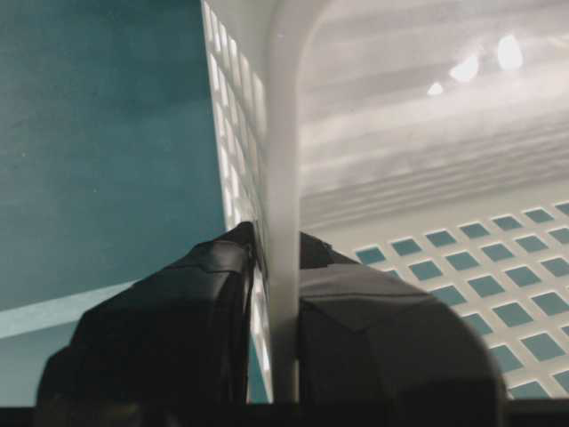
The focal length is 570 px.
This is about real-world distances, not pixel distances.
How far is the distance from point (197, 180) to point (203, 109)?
0.028 meters

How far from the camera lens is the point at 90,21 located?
186mm

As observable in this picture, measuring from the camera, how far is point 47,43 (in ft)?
0.606

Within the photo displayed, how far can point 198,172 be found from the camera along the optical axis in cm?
22.0

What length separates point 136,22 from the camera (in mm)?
191

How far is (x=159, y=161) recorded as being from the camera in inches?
8.42

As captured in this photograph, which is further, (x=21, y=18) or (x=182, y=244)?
(x=182, y=244)

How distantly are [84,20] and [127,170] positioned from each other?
5.5cm

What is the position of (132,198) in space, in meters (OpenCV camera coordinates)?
(-0.055, -0.004, 0.217)

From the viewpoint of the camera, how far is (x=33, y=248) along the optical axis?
0.214 m

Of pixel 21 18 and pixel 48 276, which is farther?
pixel 48 276

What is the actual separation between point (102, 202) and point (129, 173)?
0.015m

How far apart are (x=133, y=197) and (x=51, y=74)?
54 mm

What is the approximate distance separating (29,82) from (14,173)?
34 mm

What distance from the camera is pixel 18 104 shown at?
0.623 ft

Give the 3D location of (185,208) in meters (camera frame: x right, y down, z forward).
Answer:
(-0.036, 0.000, 0.226)

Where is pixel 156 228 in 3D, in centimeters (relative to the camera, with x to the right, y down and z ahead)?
(-4.7, 0.7, 22.6)

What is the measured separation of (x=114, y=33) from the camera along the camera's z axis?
0.623ft

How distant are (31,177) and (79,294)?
54 millimetres

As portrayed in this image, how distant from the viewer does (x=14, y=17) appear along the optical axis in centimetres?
17.8

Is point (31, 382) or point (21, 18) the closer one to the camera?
point (21, 18)
